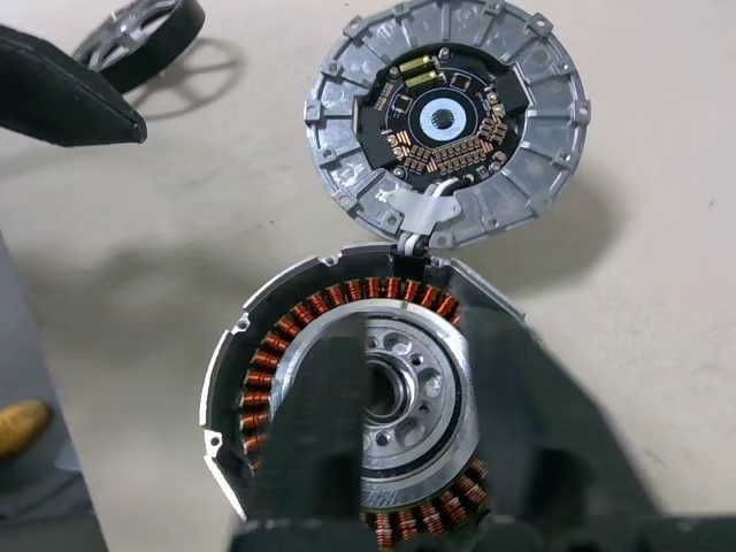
<question>distance camera point [117, 386]
A: 6.3 inches
B: 24.6 inches
C: 12.5 inches</question>
<answer>A: 6.3 inches</answer>
<question>Say the depth of point [591, 282].
A: 6.5 inches
B: 13.1 inches</question>
<answer>A: 6.5 inches</answer>
<question>Let me know whether point [216, 137] is farther from the camera than 7 inches.
A: Yes
B: No</question>
<answer>A: Yes</answer>
